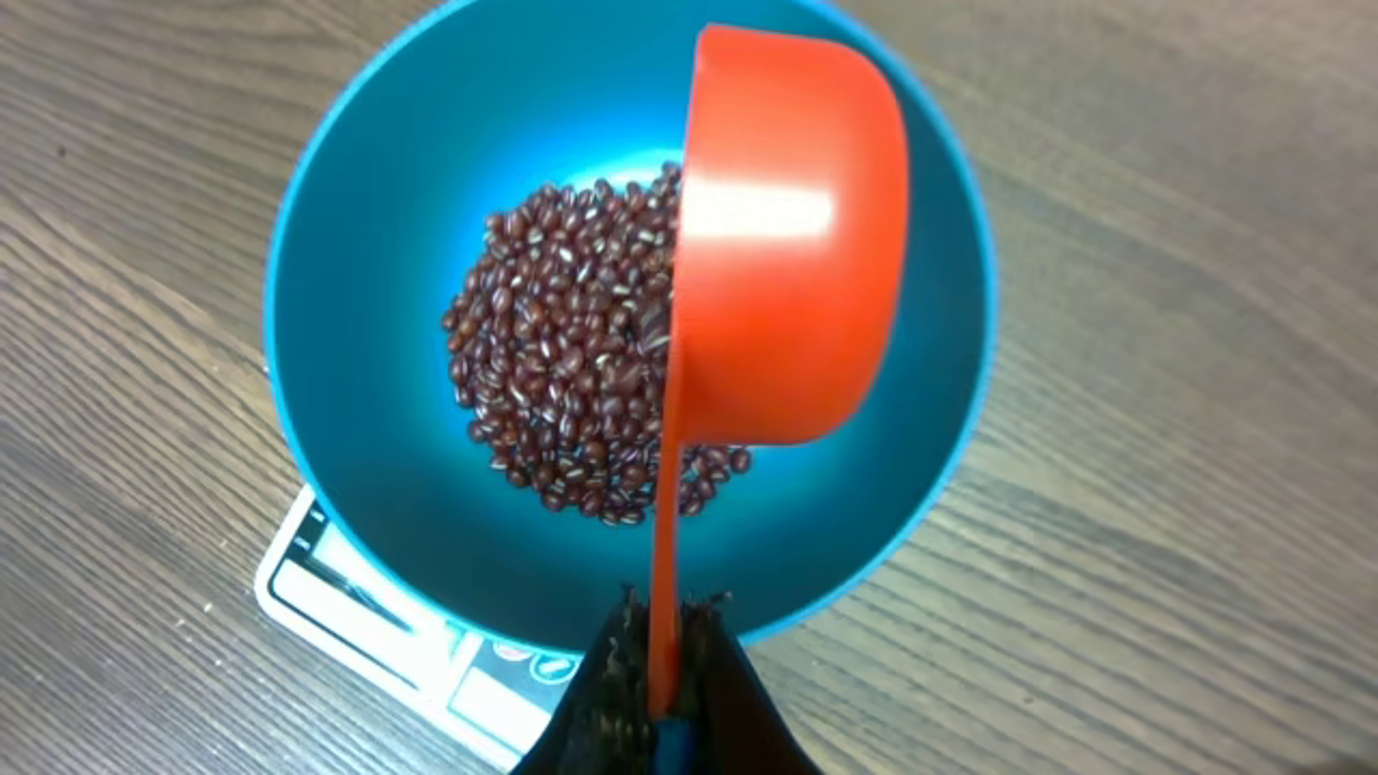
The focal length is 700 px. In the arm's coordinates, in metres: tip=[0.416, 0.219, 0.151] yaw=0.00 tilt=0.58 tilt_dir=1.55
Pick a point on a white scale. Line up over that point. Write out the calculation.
White scale: pixel (485, 687)
Where the gripper would land: (679, 568)
Error right in the picture ~ -0.062 m
Error up in the picture ~ -0.043 m
Picture right, in the arm's axes = (cos(yaw), sin(yaw)) = (cos(0.00), sin(0.00)) = (1.000, 0.000)
Picture up, in the arm's axes = (-sin(yaw), cos(yaw)) = (0.000, 1.000)
Move = error right * picture right + error up * picture up = -0.062 * (1.000, 0.000) + (-0.043) * (0.000, 1.000) = (-0.062, -0.043) m
New position = tip + move = (0.416, 0.219) + (-0.062, -0.043) = (0.354, 0.176) m
Distance to move = sqrt((-0.062)**2 + (-0.043)**2) = 0.075 m
Lined up before moving (within 0.02 m)? 0.075 >= 0.02, so no
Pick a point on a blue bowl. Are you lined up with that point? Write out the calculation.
Blue bowl: pixel (524, 93)
Where the gripper would land: (679, 568)
Error right in the picture ~ -0.045 m
Error up in the picture ~ 0.131 m
Picture right, in the arm's axes = (cos(yaw), sin(yaw)) = (cos(0.00), sin(0.00)) = (1.000, 0.000)
Picture up, in the arm's axes = (-sin(yaw), cos(yaw)) = (0.000, 1.000)
Move = error right * picture right + error up * picture up = -0.045 * (1.000, 0.000) + 0.131 * (0.000, 1.000) = (-0.045, 0.131) m
New position = tip + move = (0.416, 0.219) + (-0.045, 0.131) = (0.371, 0.350) m
Distance to move = sqrt((-0.045)**2 + 0.131**2) = 0.139 m
Lined up (within 0.02 m)? 0.139 >= 0.02, so no
